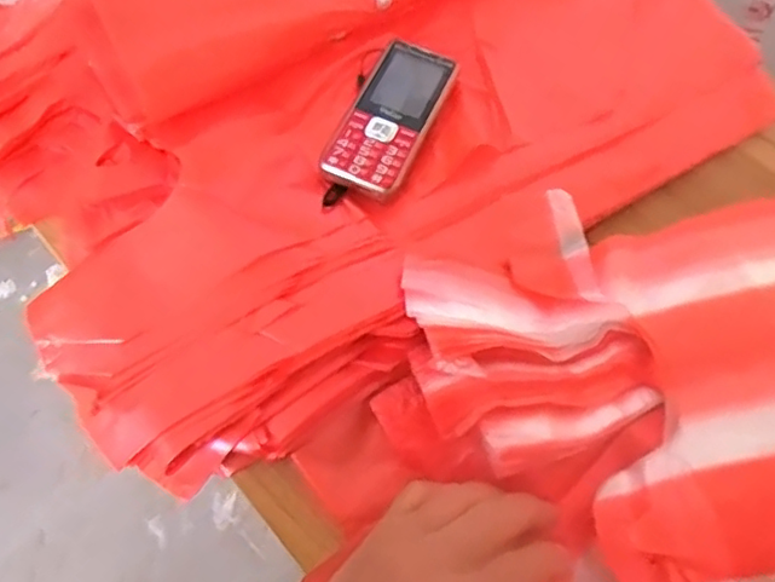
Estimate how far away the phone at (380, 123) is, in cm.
46.7
